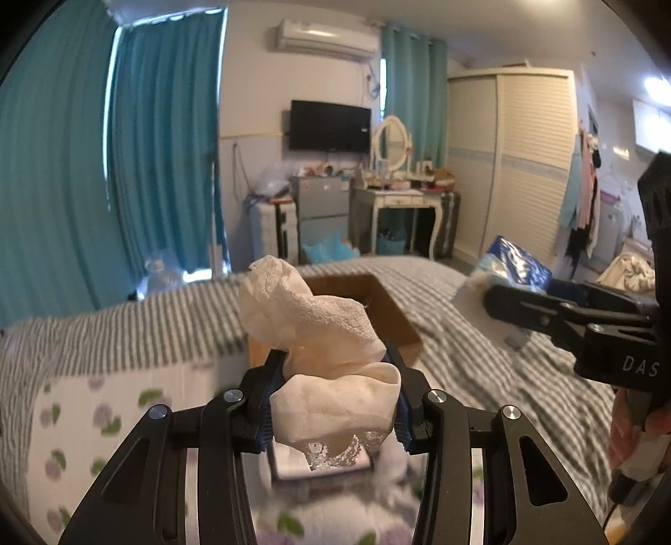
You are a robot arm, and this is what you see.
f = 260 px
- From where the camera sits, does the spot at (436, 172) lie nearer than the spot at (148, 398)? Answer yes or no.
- No.
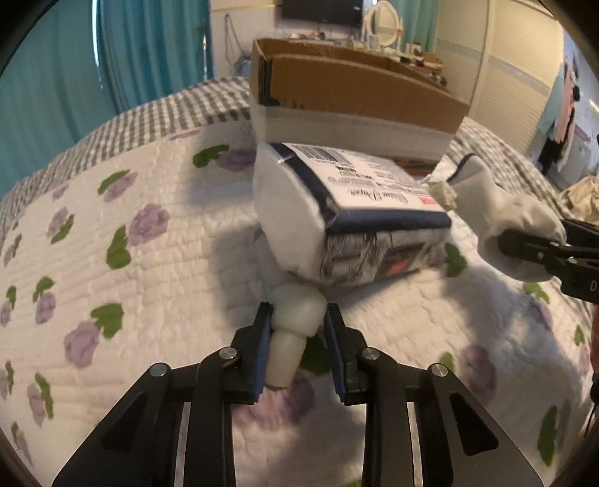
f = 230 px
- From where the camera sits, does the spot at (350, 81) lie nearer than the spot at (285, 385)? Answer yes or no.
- No.
